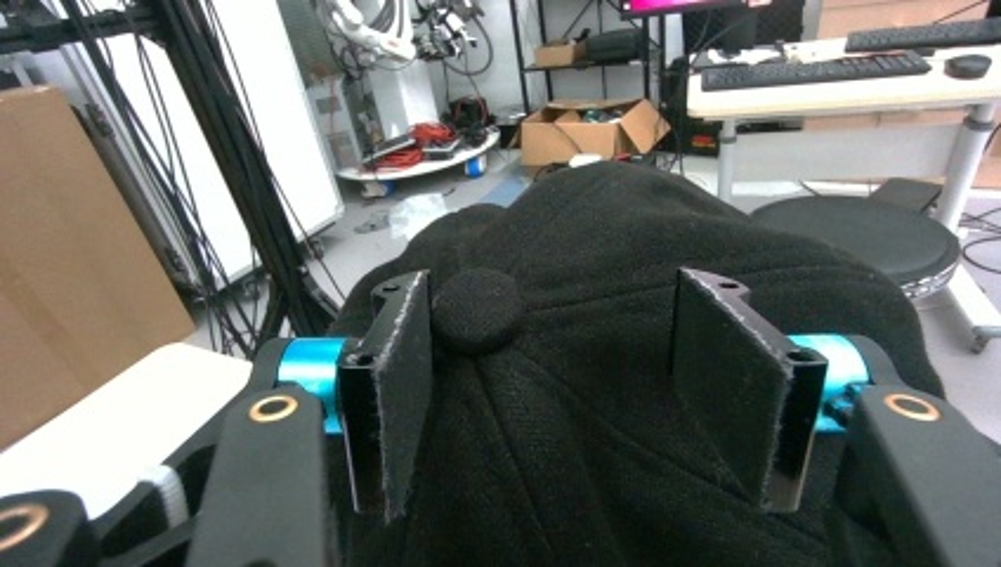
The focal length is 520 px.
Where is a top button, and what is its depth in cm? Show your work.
Pixel: (473, 310)
Opposite edges: (469, 269), (486, 352)
Apparent span = sqrt((486 - 469)**2 + (352 - 269)**2) = 85 px
Real span ~ 1.7 cm
Distance = focal length * real span / apparent span = 520 * 1.7 / 85 = 10.4 cm
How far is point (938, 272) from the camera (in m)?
0.752
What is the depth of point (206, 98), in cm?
111.2
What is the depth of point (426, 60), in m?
2.719
